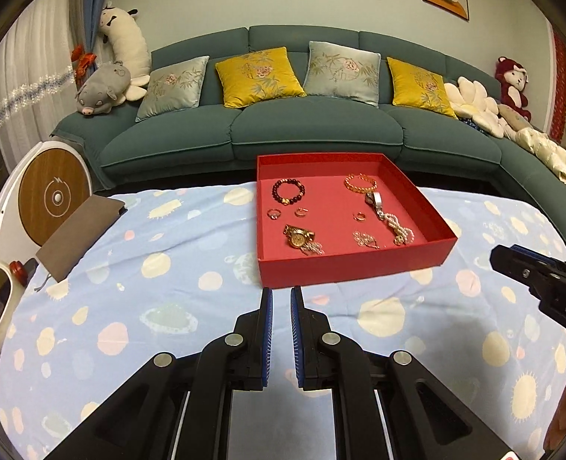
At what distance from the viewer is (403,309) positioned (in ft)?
0.697

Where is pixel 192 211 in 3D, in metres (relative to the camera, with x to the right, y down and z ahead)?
(-0.146, -0.030, 0.351)

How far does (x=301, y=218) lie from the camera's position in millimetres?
332

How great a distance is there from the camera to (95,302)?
8.63 inches

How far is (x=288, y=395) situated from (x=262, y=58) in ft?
4.498

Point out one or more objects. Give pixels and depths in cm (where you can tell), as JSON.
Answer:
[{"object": "dark red beaded bracelet", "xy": [287, 191]}, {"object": "silver watch", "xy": [373, 200], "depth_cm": 34.4}, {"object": "orange beaded bracelet", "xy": [359, 183]}, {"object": "shallow red square cardboard tray", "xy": [354, 264], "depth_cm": 22.7}, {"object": "gold wristwatch", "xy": [299, 237], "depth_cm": 28.3}, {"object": "white pearl strand", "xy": [400, 229]}]

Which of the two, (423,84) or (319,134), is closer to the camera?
(319,134)

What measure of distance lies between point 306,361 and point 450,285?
0.262 metres

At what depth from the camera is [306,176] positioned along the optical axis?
41.7cm

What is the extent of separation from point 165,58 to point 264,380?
178.6cm

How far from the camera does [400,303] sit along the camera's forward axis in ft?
0.713

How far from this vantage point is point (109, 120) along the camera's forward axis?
0.872 meters

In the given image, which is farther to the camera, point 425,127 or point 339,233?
point 425,127

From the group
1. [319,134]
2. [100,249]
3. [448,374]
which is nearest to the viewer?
[448,374]

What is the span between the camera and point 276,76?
1.002 m

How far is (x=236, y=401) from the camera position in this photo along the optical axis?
0.153 metres

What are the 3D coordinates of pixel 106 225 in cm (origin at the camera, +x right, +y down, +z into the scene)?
(-32.1, -1.1, 33.2)

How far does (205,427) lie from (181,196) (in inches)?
15.93
